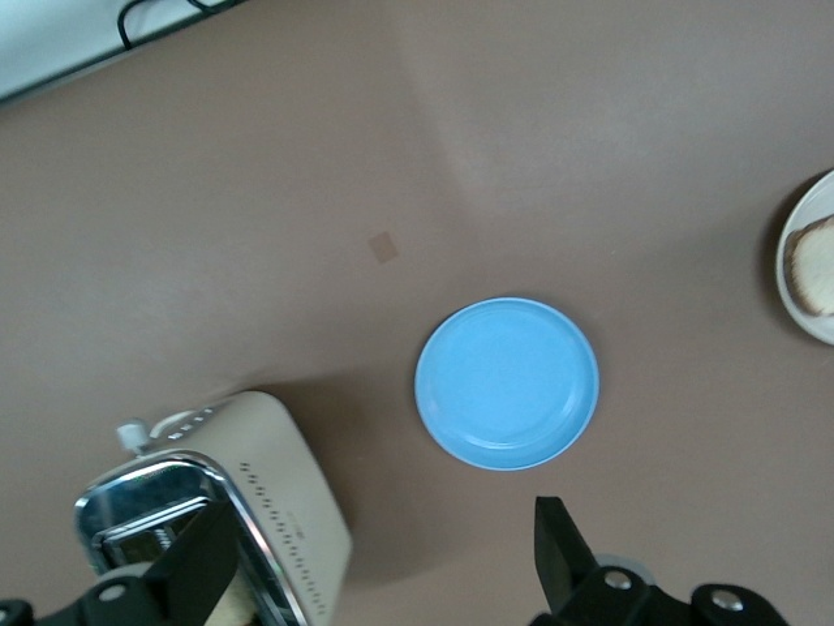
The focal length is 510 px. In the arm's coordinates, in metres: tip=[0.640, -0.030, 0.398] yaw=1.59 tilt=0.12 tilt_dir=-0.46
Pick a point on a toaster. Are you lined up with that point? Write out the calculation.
Toaster: at (280, 484)
Where the gripper would land: (432, 302)
Offset right in the picture: about -0.147 m
Offset up in the picture: about -0.158 m
Picture right, in the arm's axes = (cos(yaw), sin(yaw)) = (cos(1.59), sin(1.59)) = (-0.019, 1.000)
Picture up, in the arm's axes = (-sin(yaw), cos(yaw)) = (-1.000, -0.019)
Move = offset right * picture right + offset up * picture up = -0.147 * (-0.019, 1.000) + (-0.158) * (-1.000, -0.019) = (0.161, -0.144) m
Target = tip + move = (0.640, -0.030) + (0.161, -0.144) = (0.801, -0.174) m
Length of the move = sqrt(0.161^2 + (-0.144)^2) = 0.216 m
Lined up (within 0.02 m)? 0.216 >= 0.02, so no
